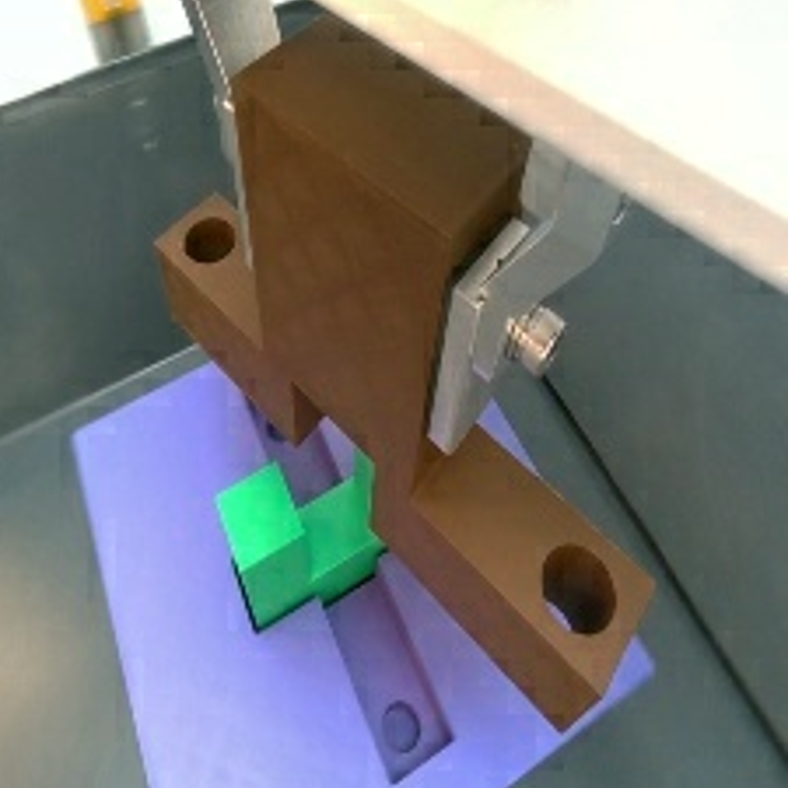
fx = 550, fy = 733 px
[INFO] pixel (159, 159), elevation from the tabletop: 9.8 cm
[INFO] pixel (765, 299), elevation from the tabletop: 9.3 cm
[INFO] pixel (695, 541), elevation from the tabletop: 2.2 cm
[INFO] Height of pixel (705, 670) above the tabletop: 0.0 cm
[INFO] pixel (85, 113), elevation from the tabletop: 12.9 cm
